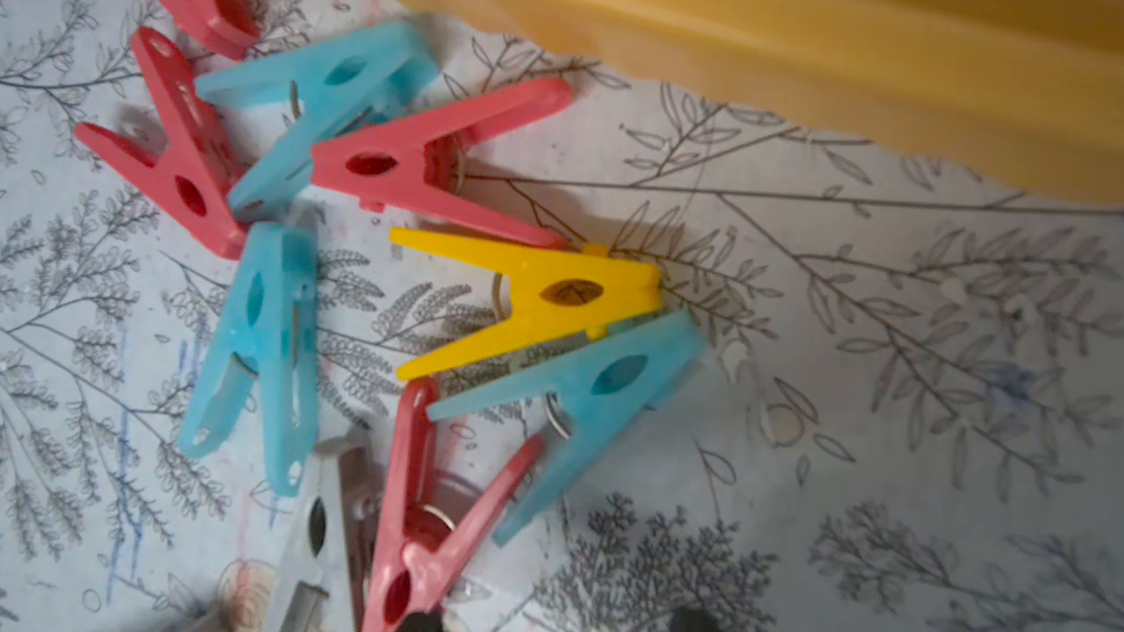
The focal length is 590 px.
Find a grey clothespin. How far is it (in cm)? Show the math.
Location: (331, 535)
Endpoints: (281, 556), (367, 566)
Apparent span = sqrt((367 - 281)**2 + (566 - 556)**2) = 87 px
Actual span ~ 1.9 cm
Distance = focal length * actual span / apparent span = 590 * 1.9 / 87 = 12.9 cm
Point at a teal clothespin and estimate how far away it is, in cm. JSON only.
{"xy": [267, 326], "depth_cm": 13.0}
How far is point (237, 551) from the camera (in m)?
0.15
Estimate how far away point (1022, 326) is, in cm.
10.2
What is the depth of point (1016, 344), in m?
0.10
